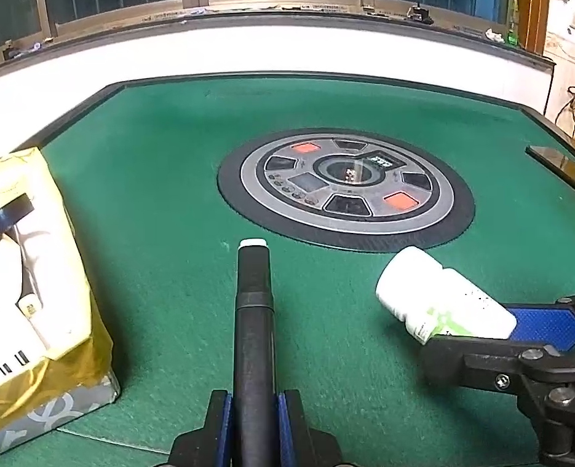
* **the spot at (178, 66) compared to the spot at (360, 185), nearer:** The spot at (360, 185).
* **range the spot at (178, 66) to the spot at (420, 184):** 115.4 cm.
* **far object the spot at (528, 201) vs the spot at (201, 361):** The spot at (528, 201).
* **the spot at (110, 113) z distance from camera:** 51.8 cm.
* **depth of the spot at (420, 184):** 32.1 cm.
